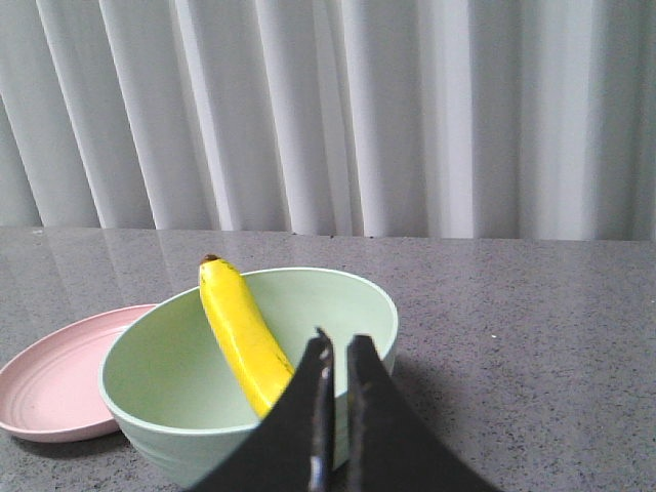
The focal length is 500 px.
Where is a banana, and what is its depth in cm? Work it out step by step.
Position in the image: (260, 366)
Endpoints: (219, 344), (262, 321)
Apparent span = √((262 − 219)² + (344 − 321)²) = 49 px
Physical span ≈ 3.6 cm
Depth = focal length × physical span / apparent span = 500 × 3.6 / 49 = 36.7 cm
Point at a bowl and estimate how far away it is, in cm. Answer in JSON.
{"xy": [171, 394], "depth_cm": 37.2}
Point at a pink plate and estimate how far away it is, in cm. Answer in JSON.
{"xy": [51, 402], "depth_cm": 45.3}
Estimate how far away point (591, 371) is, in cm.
40.5
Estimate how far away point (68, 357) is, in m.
0.519
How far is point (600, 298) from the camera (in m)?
0.509
